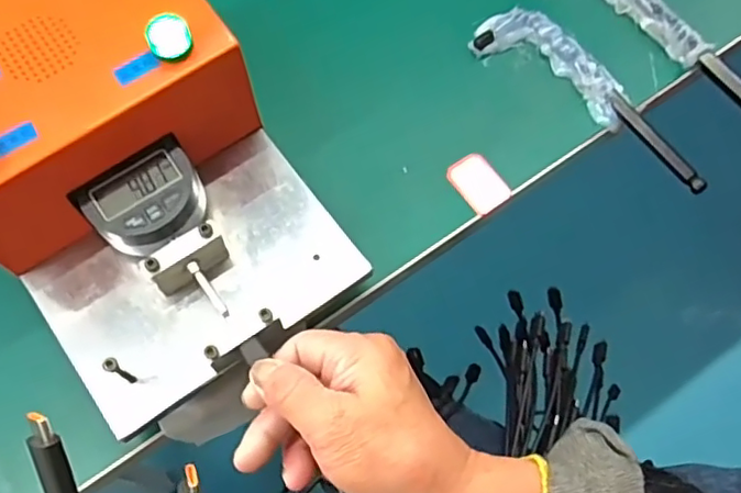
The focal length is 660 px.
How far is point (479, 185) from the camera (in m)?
0.372
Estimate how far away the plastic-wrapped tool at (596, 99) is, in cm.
38.9
